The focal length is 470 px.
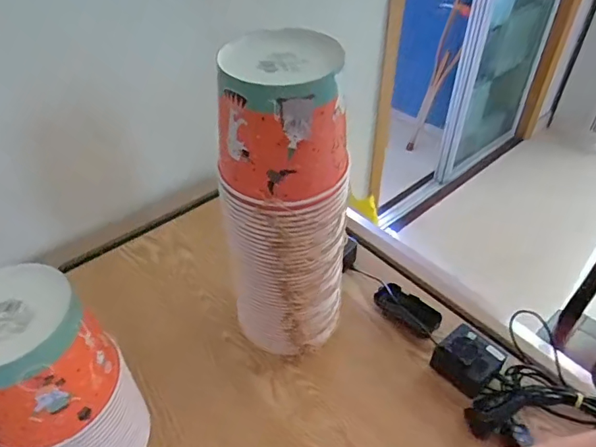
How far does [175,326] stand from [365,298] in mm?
319

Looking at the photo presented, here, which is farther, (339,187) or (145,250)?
(145,250)

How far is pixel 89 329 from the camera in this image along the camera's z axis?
1.567ft

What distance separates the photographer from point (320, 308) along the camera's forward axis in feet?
2.176

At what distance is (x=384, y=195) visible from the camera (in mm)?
2582

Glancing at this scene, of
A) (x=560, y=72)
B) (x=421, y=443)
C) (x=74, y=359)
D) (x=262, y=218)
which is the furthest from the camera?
(x=560, y=72)

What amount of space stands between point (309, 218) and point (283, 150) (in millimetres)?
93

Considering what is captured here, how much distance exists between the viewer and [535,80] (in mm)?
2362

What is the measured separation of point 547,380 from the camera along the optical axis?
0.663 metres

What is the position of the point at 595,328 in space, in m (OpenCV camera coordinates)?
(0.726, 0.257, 1.171)

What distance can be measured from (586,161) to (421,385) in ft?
7.473

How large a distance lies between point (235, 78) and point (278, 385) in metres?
0.446

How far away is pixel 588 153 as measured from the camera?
2431mm

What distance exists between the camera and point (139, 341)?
74.6 centimetres

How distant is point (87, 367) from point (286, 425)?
293 mm

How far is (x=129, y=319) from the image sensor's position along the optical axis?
774mm

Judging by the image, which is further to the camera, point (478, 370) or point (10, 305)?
point (478, 370)

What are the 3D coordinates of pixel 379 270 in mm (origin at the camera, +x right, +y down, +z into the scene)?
(141, 82, 815)

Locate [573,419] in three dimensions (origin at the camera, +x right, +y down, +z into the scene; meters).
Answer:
(0.358, 0.255, 0.619)

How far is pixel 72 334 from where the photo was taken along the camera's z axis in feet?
1.466

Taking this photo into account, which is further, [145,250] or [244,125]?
[145,250]

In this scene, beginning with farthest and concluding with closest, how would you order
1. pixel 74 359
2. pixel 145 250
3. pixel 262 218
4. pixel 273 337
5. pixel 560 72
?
pixel 560 72 > pixel 145 250 > pixel 273 337 > pixel 262 218 > pixel 74 359

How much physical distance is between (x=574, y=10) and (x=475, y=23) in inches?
14.50
